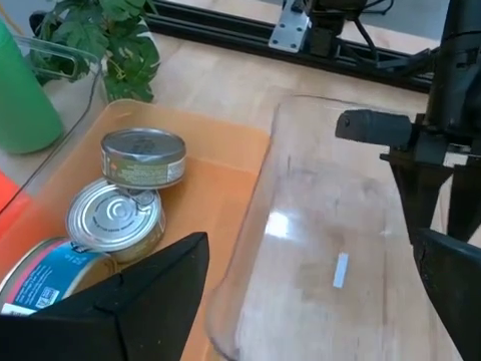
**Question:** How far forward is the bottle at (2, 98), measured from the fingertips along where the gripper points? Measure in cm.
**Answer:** 22.6 centimetres

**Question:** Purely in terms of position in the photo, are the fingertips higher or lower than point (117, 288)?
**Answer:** higher

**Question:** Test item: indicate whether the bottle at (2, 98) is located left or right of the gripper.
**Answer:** left

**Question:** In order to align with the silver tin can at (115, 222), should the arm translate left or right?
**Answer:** left

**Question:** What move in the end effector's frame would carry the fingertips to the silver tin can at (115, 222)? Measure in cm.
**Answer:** 16.9 centimetres to the left, 8.5 centimetres down, 18.2 centimetres forward

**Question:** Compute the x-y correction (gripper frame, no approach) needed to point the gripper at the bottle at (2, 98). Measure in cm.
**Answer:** 28.2 centimetres to the left, 2.7 centimetres up

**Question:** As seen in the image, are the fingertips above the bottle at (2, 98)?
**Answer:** nope

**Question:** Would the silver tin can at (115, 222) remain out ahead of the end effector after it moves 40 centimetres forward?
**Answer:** nope

